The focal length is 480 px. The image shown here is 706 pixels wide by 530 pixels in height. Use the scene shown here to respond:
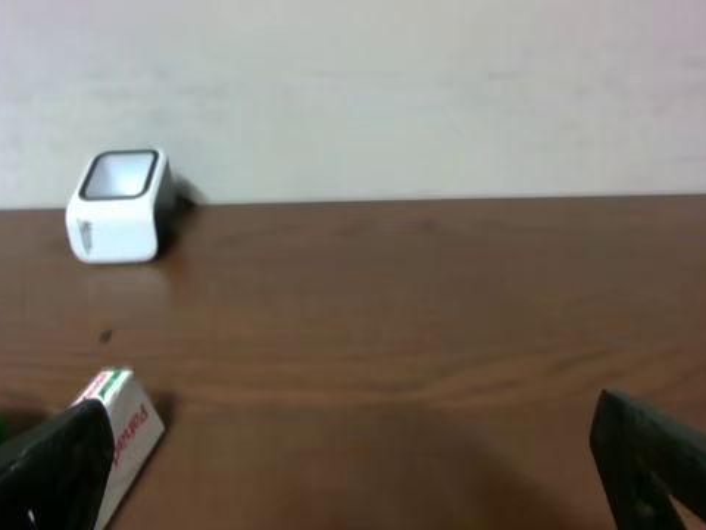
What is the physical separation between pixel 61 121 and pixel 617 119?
0.676 metres

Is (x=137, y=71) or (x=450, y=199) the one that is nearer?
(x=137, y=71)

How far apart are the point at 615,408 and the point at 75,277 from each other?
50.0cm

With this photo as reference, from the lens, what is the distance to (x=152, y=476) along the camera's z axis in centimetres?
27.7

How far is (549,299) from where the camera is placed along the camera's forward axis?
422mm

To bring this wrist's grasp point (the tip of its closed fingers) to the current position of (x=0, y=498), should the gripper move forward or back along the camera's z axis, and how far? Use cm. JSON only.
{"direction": "back", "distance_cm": 3.0}

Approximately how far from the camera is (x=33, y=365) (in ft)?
1.176

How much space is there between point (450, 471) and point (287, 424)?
10.5cm

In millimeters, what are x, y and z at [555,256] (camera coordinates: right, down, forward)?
(204, -8, 486)

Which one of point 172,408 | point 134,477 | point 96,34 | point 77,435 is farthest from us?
point 96,34

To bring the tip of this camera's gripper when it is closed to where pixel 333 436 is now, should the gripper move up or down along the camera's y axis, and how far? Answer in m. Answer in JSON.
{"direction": "down", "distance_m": 0.073}

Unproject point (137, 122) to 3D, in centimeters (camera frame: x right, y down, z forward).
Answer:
(-26.2, -17.2, 57.1)

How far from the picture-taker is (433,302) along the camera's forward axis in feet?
1.382

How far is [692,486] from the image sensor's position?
0.071m

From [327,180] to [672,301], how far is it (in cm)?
39.5

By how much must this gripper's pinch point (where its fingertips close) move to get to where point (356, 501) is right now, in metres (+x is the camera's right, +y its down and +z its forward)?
(0.004, 0.095, 0.167)

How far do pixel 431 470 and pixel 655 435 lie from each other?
0.221 m

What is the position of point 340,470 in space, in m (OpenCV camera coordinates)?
(-0.007, 0.120, 0.279)

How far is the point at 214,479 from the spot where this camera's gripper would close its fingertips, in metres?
0.215

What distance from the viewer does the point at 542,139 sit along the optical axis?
0.593 m

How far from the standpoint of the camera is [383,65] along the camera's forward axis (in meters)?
0.545

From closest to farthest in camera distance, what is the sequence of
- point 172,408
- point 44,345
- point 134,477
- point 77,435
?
point 77,435, point 134,477, point 172,408, point 44,345

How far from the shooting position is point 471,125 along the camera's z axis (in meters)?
0.582

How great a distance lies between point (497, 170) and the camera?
2.008 feet

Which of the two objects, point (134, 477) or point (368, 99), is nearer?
point (134, 477)

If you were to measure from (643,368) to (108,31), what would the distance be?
610mm

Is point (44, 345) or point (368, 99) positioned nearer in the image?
point (44, 345)
